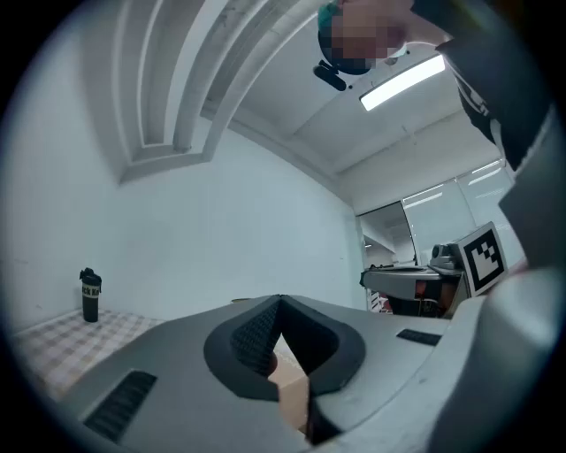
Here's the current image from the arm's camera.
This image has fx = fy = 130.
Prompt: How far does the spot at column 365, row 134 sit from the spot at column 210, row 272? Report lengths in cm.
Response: 304.0

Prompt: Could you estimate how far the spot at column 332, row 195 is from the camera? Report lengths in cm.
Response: 225.0

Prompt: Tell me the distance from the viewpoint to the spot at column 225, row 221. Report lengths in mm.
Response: 902

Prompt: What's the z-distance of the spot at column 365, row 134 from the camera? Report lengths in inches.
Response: 76.4

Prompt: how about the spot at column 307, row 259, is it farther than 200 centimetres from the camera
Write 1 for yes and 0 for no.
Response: 0

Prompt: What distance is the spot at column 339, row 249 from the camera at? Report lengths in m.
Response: 1.821

